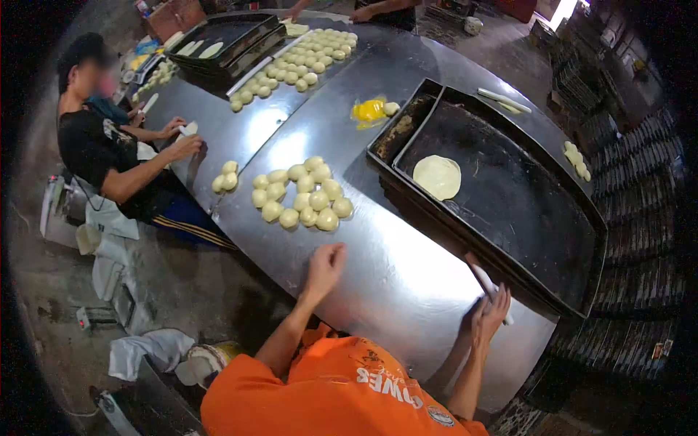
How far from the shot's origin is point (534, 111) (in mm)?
613

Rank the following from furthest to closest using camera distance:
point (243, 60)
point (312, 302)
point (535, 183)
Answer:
point (243, 60) → point (535, 183) → point (312, 302)

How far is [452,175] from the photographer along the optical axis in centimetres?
52.3

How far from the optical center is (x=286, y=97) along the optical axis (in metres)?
0.72

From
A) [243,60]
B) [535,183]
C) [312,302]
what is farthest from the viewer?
[243,60]

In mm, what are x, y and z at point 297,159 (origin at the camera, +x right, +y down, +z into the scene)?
(-162, -196, 654)

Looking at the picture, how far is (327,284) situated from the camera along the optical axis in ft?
1.53

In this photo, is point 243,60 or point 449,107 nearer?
point 449,107

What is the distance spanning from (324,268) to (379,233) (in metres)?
0.19

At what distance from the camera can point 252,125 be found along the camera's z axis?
2.364 feet

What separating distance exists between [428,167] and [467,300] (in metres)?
0.38

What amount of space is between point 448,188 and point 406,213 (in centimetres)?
12.8

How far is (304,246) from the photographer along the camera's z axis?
59.2 cm

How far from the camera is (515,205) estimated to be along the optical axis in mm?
487

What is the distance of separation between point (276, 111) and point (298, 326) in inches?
28.00

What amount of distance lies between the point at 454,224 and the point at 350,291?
307 mm

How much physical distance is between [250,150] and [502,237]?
0.81 metres

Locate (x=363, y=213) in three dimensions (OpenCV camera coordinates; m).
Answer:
(0.034, -0.025, 0.600)

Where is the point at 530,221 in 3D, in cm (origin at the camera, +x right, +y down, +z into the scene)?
(50.0, -0.4, 47.2)

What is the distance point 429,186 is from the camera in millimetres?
525

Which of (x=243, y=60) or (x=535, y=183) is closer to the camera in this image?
(x=535, y=183)

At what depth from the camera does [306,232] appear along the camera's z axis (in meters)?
0.60
